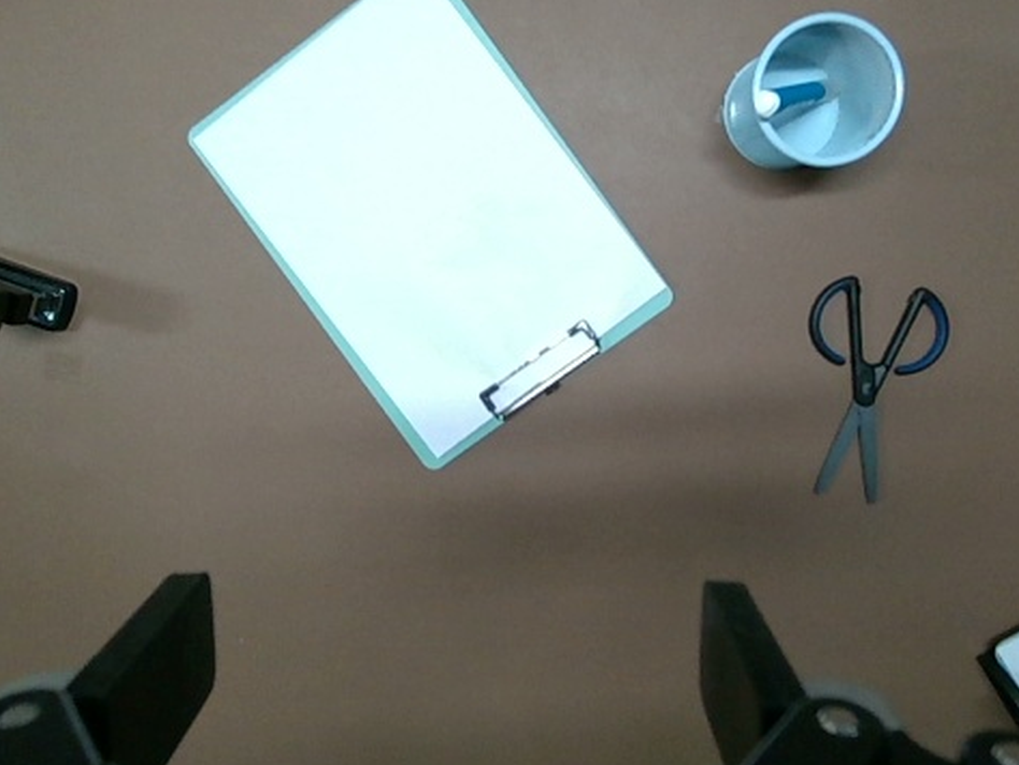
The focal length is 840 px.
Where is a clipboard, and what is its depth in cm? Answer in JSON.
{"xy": [431, 207], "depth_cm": 60.4}
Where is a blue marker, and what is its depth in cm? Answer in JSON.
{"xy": [794, 99], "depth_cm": 51.4}
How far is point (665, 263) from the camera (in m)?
0.60
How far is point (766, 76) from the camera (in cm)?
58.2
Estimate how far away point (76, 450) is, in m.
0.63
